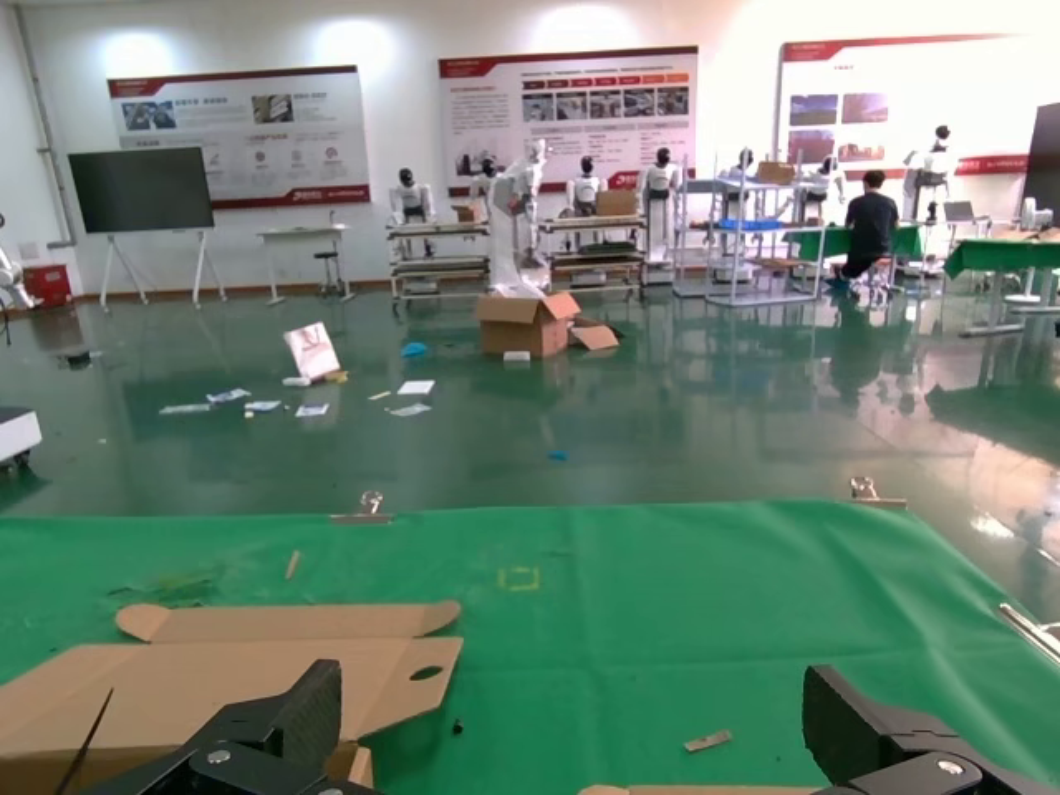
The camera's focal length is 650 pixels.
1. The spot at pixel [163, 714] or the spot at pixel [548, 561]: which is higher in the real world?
spot at pixel [163, 714]
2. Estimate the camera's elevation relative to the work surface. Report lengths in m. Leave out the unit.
0.352
